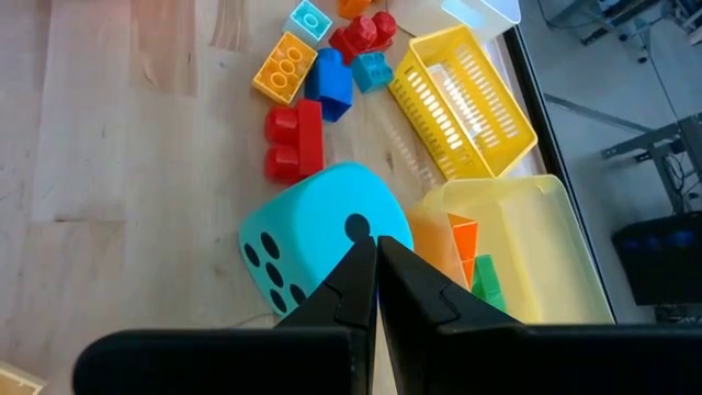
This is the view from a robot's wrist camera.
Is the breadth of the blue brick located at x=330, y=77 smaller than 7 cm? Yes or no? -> yes
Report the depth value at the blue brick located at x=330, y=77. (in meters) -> roughly 0.296 m
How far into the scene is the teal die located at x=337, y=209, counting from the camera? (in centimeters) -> roughly 20.0 cm
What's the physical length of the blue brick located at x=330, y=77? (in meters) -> roughly 0.062 m
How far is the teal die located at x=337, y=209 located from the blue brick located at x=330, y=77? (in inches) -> roughly 5.6 in
